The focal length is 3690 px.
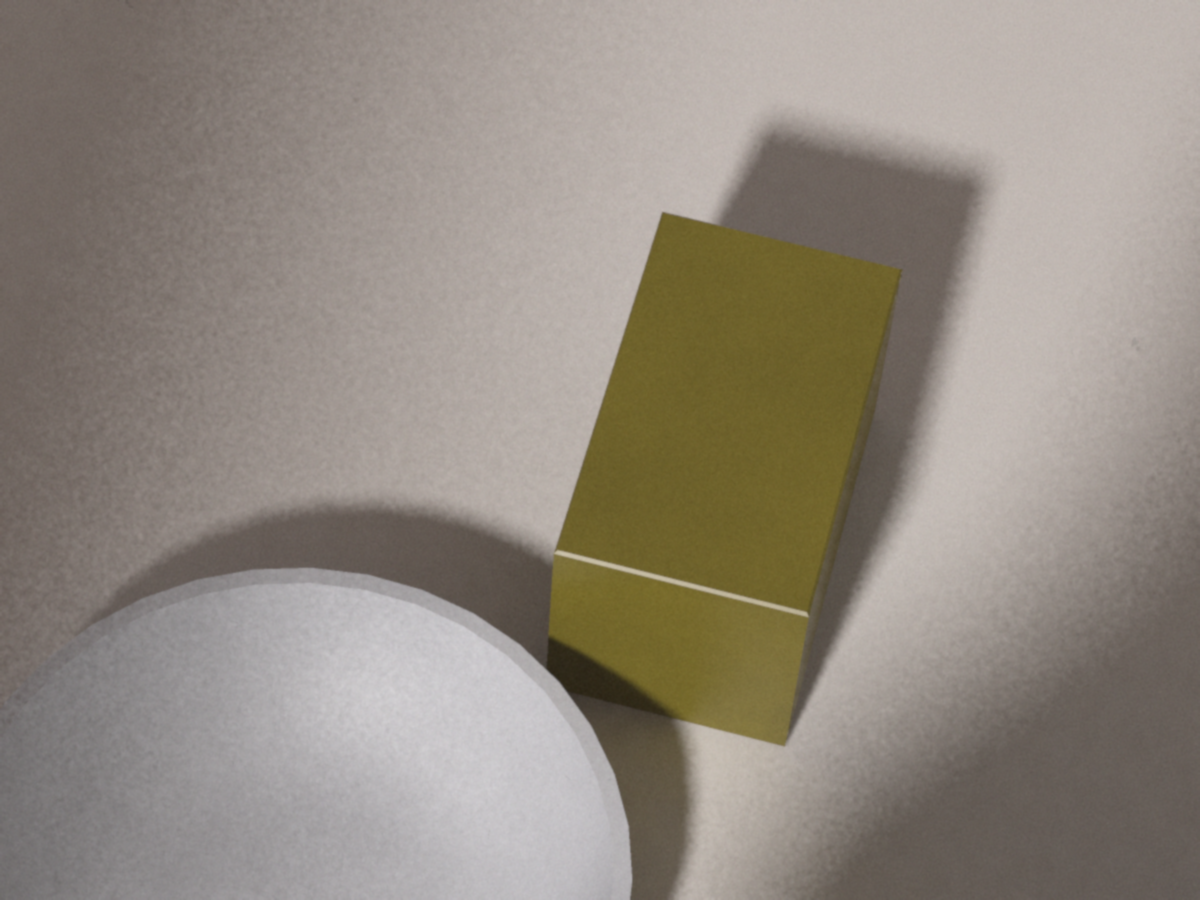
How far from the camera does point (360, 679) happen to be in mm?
631

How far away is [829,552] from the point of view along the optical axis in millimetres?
624

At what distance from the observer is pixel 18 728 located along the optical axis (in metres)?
0.610

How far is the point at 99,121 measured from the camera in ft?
2.320

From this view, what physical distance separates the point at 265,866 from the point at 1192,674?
167mm

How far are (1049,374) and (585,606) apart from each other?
0.381 ft

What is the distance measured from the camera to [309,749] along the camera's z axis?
631mm

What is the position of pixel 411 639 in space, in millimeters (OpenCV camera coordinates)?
(-32, 32, 627)

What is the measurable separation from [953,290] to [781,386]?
0.080 metres

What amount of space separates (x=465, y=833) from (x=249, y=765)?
0.128 ft

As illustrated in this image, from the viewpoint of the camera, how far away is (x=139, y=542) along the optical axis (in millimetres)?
657

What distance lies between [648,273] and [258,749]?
0.106 m

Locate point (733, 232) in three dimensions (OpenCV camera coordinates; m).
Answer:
(0.023, -0.038, 0.643)

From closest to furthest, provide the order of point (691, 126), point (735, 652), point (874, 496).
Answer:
point (735, 652)
point (874, 496)
point (691, 126)

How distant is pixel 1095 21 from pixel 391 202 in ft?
0.480

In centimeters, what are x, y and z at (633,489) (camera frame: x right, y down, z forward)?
(0.6, 0.7, 61.3)

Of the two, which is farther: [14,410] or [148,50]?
[148,50]

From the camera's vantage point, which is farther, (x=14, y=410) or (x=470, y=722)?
(x=14, y=410)

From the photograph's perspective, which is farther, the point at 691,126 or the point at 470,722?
the point at 691,126

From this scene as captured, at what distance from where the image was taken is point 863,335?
2.074 ft

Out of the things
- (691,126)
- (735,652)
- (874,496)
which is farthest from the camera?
(691,126)

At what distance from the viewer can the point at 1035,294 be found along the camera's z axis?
695 millimetres

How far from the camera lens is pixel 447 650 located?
625 mm
